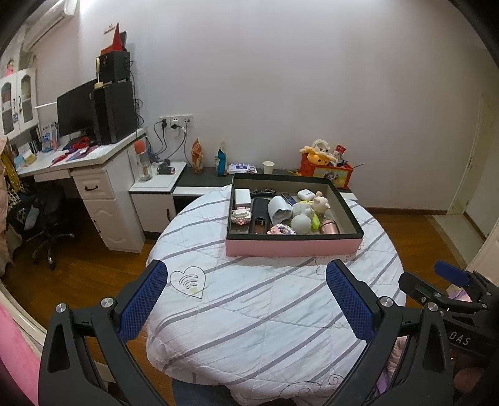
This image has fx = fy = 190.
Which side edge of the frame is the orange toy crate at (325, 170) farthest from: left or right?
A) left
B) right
A
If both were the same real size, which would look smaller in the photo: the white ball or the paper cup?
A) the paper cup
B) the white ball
A
